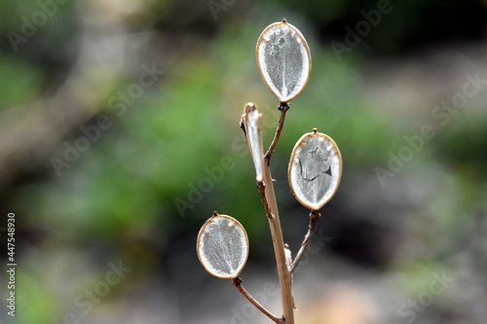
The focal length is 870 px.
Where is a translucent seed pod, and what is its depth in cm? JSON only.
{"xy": [283, 59], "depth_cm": 14.7}
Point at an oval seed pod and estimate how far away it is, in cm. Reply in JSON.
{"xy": [315, 169], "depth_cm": 15.1}
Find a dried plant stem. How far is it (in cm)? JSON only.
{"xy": [307, 238], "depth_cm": 15.3}
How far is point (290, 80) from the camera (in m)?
0.147
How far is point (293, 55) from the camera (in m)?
0.147
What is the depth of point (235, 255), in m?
0.151
